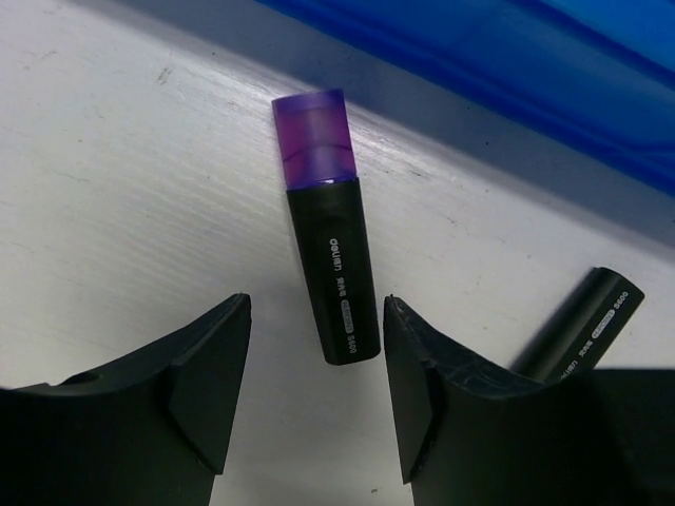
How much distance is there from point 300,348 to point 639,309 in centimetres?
15.5

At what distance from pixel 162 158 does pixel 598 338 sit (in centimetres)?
19.2

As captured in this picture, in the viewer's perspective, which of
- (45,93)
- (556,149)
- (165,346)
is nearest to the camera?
(165,346)

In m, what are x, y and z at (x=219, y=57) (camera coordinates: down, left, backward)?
(-0.073, 0.040, -0.150)

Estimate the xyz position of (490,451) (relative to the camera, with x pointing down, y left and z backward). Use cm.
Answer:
(2.6, -2.1, -5.4)

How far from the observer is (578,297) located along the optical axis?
0.177 metres

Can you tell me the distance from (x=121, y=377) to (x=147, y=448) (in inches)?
0.56

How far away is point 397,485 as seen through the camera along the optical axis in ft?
0.641

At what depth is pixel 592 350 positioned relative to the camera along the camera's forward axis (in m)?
0.174

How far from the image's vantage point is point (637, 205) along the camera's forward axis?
176 mm

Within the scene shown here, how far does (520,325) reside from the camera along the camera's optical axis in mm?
183

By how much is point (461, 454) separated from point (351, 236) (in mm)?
100

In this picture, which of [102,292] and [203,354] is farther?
[102,292]

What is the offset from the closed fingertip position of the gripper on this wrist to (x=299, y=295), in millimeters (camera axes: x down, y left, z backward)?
(-1, 7, -22)

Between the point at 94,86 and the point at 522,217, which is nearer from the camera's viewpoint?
the point at 94,86

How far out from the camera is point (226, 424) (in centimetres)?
11.6

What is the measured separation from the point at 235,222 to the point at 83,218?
58mm

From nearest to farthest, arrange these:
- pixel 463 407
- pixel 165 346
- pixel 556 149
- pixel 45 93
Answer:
pixel 463 407, pixel 165 346, pixel 45 93, pixel 556 149

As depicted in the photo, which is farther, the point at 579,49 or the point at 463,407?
the point at 579,49

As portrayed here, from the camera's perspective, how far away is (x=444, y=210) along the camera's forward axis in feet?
0.556

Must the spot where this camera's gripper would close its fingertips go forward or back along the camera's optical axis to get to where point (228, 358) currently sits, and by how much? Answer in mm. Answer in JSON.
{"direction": "back", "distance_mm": 32}

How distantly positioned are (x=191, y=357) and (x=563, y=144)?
0.535 ft

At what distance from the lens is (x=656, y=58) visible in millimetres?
93

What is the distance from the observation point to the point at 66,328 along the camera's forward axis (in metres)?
0.166

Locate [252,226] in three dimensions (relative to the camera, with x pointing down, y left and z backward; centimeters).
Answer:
(-1.2, 3.0, -16.4)

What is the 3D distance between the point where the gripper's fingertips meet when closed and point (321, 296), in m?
0.012

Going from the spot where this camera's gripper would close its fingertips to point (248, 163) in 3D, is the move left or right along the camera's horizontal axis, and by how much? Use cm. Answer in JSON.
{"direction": "left", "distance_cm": 2.6}
